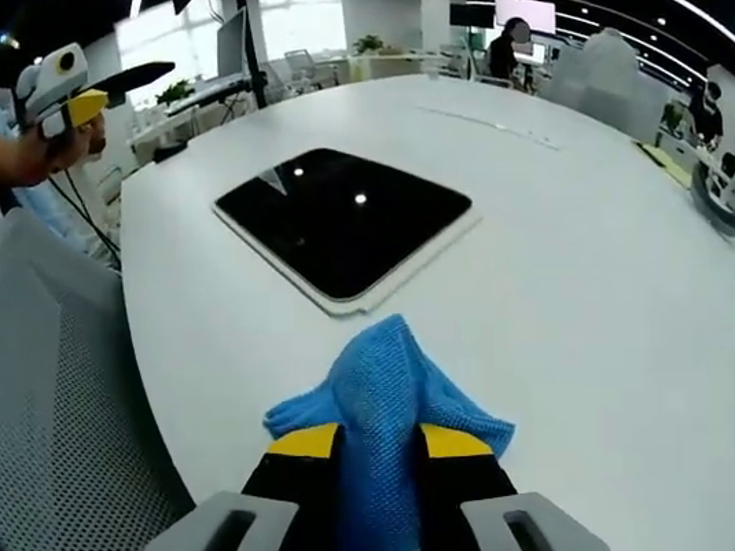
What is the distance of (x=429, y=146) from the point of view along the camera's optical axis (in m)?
0.35

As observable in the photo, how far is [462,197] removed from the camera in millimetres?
245

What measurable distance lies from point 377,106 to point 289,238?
470 mm

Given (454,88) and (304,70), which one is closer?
(454,88)

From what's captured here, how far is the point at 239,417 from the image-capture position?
0.13 meters

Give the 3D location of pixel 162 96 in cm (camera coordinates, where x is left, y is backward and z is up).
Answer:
(190.0, -183.2, 174.8)

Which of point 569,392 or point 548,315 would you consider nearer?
point 569,392

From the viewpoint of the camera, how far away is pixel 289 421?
116 millimetres

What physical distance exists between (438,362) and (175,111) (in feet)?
2.91

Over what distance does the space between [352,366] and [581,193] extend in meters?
0.33

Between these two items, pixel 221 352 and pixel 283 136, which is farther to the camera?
pixel 283 136

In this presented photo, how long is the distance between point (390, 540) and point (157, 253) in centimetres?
31.2

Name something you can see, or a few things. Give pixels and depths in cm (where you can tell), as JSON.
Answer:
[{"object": "mirror", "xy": [341, 219]}, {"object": "cleaning cloth", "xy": [382, 417], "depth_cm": 10.4}, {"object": "table", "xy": [595, 278], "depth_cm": 17.4}]

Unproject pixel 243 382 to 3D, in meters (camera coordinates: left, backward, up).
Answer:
(0.070, -0.144, -0.059)

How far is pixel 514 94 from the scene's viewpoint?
29.27 inches

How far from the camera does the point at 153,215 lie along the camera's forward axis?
314 millimetres

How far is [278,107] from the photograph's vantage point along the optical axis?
674 millimetres

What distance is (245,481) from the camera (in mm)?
104
